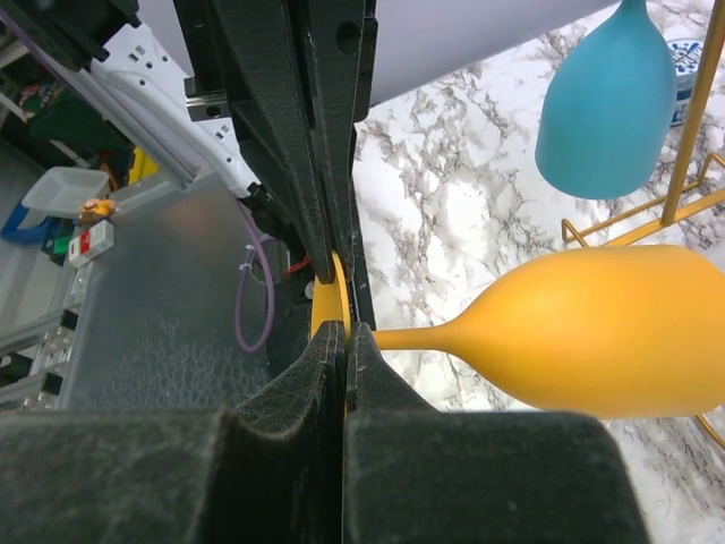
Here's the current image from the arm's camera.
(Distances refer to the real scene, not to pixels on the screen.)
Measure the straight-line distance from pixel (392, 239) to pixel (632, 406). Round it.
44 centimetres.

90 centimetres: is pixel (45, 93) farther than that from the camera? Return a boolean.
True

What's the spatial distance between pixel (416, 78) and pixel (53, 171)? Round it.
220 centimetres.

More than 500 centimetres between the camera and pixel (53, 171)? Return a boolean.
False

